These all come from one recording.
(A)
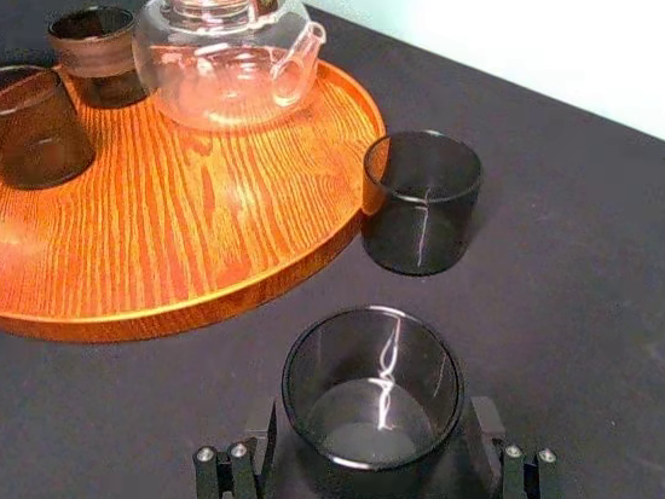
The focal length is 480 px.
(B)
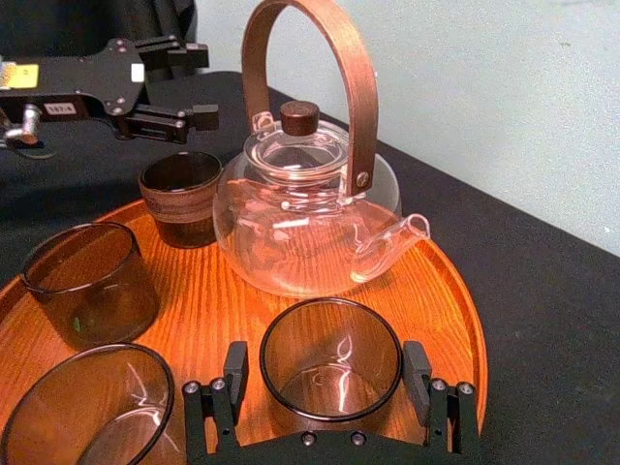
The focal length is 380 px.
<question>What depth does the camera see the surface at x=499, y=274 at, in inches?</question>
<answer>~11.7 inches</answer>
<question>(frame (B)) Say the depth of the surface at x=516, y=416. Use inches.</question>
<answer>~8.3 inches</answer>
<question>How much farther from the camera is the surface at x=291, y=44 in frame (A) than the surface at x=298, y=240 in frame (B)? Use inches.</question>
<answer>4.0 inches</answer>
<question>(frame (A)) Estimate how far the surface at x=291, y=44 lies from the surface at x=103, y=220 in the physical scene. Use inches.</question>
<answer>~7.0 inches</answer>
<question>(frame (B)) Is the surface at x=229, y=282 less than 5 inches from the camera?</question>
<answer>no</answer>
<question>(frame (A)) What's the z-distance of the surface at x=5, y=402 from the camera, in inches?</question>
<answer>~9.1 inches</answer>
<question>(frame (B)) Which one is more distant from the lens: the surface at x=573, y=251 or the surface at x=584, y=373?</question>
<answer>the surface at x=573, y=251</answer>
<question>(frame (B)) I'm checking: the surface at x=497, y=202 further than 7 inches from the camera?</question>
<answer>yes</answer>
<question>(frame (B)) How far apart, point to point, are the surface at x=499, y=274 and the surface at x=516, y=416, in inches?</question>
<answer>~4.6 inches</answer>
